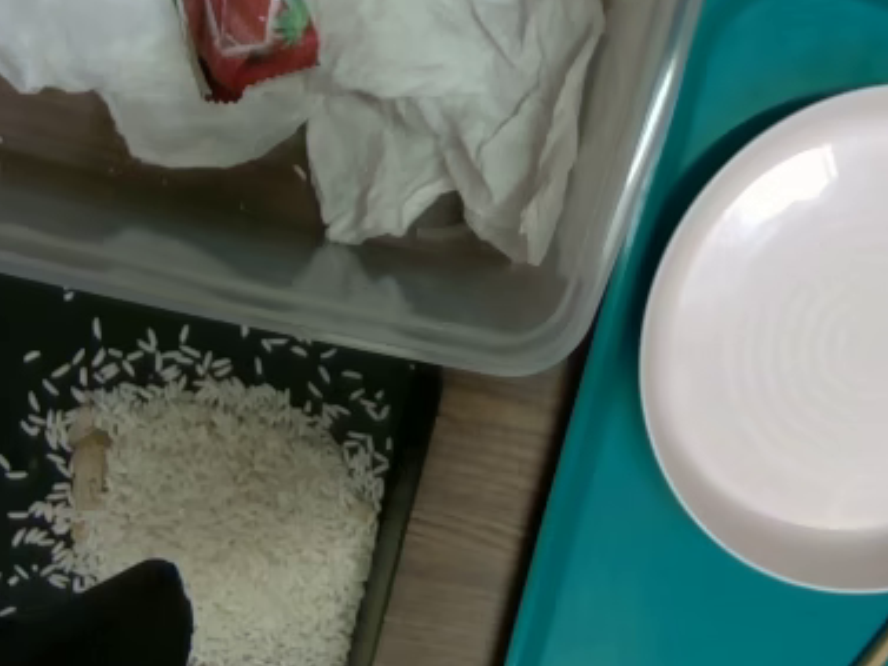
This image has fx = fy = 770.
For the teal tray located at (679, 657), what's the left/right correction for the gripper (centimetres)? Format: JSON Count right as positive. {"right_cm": 5.0}
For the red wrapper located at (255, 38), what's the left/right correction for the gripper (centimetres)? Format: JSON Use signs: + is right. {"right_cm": -8.7}
